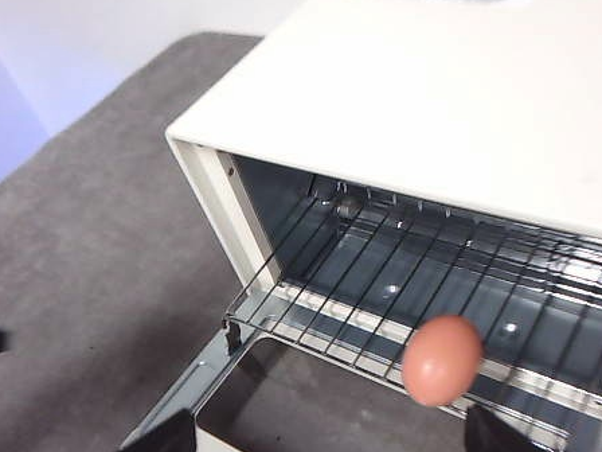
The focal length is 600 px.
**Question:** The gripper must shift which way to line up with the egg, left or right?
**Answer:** right

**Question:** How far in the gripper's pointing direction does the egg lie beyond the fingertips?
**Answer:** approx. 21.6 centimetres

